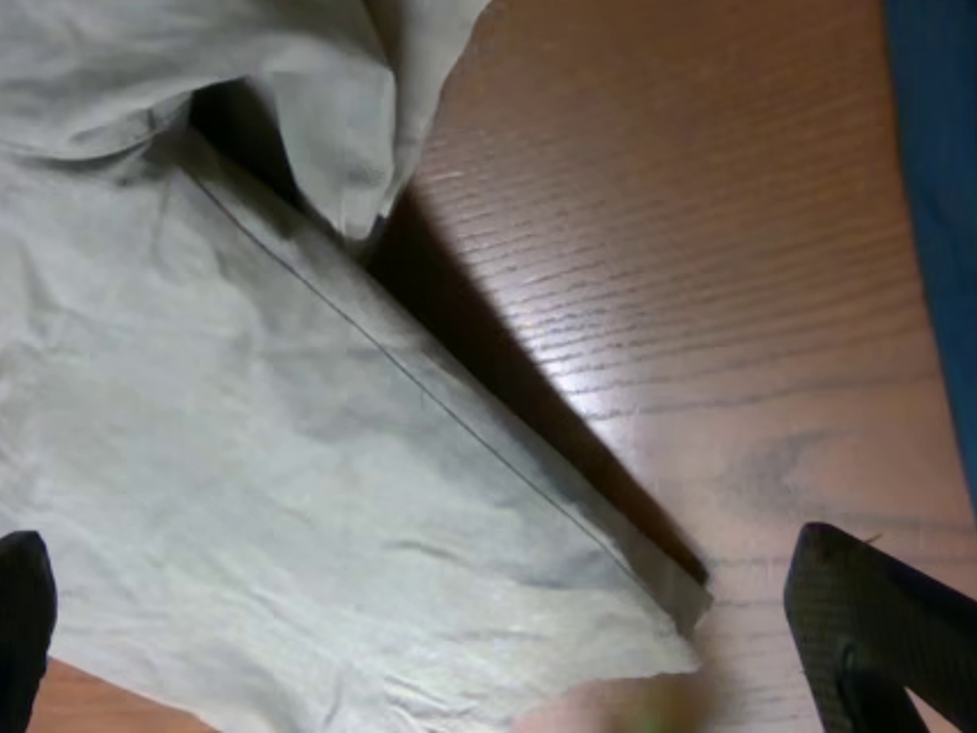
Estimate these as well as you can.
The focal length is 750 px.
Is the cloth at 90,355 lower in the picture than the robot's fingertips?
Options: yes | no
no
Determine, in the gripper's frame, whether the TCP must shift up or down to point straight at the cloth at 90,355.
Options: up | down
down
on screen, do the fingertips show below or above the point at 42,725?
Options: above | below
above
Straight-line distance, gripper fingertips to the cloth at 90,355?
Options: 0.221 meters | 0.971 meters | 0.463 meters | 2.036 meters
0.221 meters
